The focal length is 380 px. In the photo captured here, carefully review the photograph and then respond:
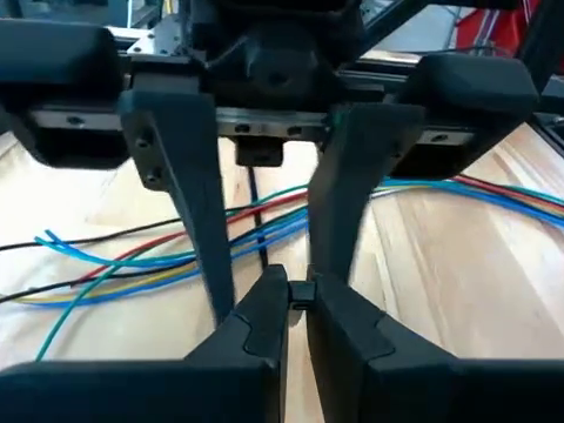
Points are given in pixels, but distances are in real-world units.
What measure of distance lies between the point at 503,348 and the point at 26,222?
0.285 metres

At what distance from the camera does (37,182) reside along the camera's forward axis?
0.863 ft

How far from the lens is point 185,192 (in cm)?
12.7

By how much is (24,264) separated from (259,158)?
15.2 centimetres

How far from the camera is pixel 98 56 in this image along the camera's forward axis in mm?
114

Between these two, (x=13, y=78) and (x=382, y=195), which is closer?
(x=13, y=78)

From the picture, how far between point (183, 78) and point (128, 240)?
135 mm

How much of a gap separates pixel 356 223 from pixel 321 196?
0.017 m

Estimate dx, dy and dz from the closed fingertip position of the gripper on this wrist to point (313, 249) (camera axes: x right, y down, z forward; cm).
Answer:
(0.8, -0.5, 4.1)

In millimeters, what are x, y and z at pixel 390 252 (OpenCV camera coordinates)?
(69, 26, 247)

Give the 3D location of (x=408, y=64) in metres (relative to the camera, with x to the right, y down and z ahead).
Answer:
(0.161, -0.189, 0.495)

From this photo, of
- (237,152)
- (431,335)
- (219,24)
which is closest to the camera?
(219,24)

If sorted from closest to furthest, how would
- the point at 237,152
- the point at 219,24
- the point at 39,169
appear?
the point at 219,24 < the point at 237,152 < the point at 39,169

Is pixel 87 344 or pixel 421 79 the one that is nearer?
pixel 421 79

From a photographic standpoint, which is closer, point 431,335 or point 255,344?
point 255,344

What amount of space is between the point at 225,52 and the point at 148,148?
0.044 meters

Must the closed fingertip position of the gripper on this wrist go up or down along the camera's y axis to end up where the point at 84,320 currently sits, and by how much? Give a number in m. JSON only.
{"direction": "down", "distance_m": 0.034}

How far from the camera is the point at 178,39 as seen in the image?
449 millimetres

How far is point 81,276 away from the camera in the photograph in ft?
0.670

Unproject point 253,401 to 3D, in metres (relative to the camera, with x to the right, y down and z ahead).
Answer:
(-0.003, 0.018, 0.035)

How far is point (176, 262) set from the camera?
218 millimetres

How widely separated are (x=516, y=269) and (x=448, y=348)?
88 millimetres

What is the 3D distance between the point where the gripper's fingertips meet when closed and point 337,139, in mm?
60

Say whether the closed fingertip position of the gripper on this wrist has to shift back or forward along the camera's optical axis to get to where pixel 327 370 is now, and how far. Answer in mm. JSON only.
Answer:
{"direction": "back", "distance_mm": 33}

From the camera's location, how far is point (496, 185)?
0.308m

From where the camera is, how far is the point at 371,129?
0.448 feet

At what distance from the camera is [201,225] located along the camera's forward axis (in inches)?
5.09
